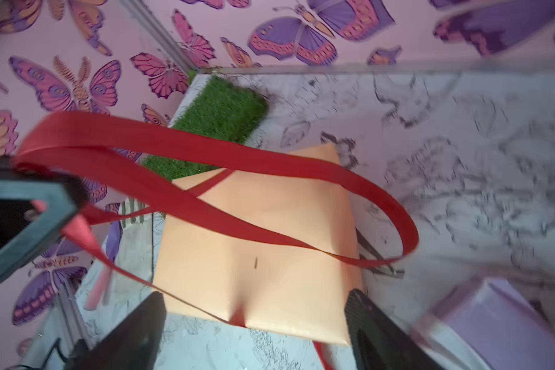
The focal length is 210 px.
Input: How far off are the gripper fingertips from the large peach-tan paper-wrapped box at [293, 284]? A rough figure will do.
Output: 10 cm
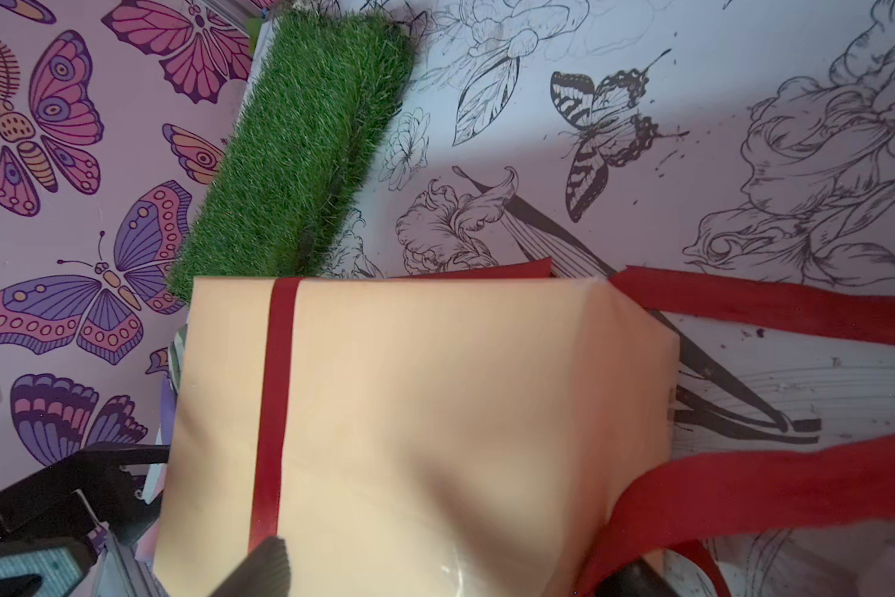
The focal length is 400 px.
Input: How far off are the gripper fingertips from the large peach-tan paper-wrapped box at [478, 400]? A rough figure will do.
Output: 4 cm
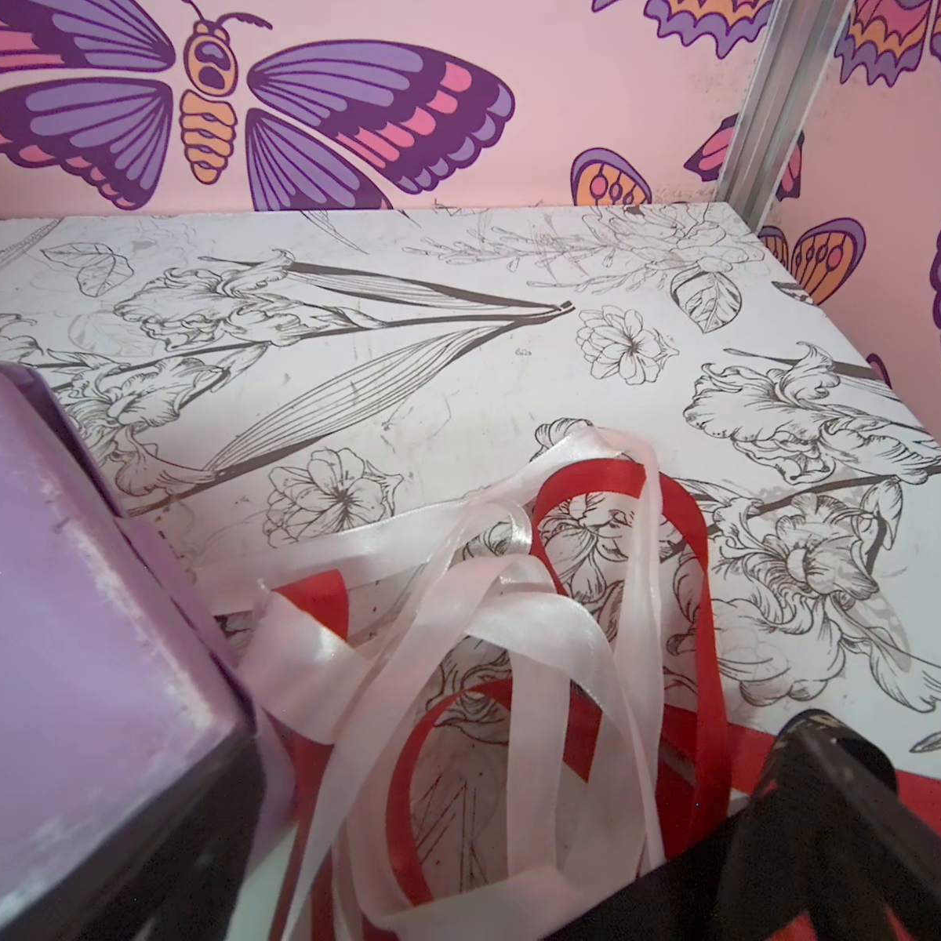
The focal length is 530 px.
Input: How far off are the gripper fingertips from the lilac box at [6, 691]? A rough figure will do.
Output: 9 cm
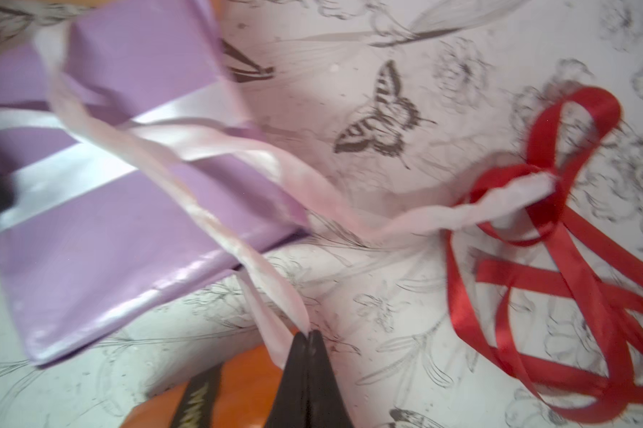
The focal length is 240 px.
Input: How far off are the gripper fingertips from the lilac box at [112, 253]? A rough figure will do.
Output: 10 cm
